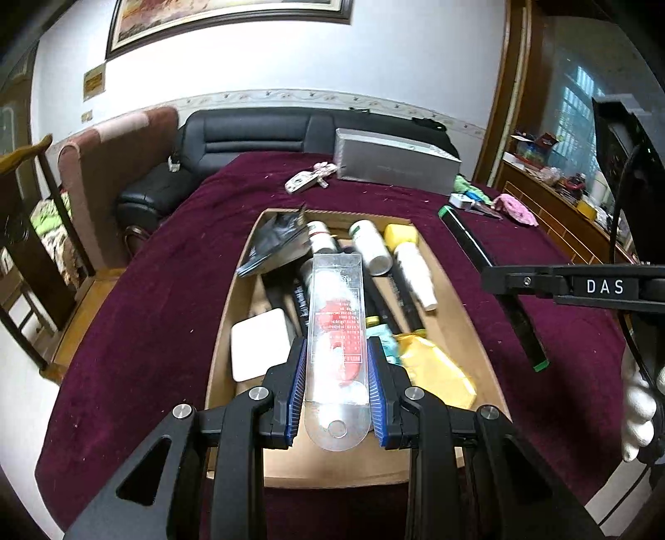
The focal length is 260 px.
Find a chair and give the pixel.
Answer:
(104, 166)

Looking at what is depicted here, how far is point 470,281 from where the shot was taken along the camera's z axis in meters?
0.31

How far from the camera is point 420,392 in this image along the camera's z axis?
2.97 inches

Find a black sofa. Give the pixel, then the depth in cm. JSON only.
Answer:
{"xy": [258, 133], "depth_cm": 125.5}

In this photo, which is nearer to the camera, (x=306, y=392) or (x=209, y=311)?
(x=306, y=392)

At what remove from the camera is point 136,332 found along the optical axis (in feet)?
0.59

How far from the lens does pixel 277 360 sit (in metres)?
0.15

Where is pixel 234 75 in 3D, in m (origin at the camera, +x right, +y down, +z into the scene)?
(-0.652, -1.345, 1.169)

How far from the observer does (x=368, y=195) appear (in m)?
0.48

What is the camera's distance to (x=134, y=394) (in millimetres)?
138

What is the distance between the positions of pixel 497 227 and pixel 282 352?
0.55 meters

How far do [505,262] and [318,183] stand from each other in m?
0.39

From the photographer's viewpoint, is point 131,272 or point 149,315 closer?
point 149,315

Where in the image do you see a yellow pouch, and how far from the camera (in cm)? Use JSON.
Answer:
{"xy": [437, 370], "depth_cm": 15.7}

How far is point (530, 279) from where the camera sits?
119 millimetres

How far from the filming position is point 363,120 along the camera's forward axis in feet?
4.40

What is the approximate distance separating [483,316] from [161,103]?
2.12 m

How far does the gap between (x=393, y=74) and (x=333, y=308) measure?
183.5 cm

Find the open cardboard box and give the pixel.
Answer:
(453, 287)

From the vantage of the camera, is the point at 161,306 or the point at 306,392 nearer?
the point at 306,392

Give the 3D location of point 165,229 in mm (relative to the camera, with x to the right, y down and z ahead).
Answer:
(-240, -74, 301)
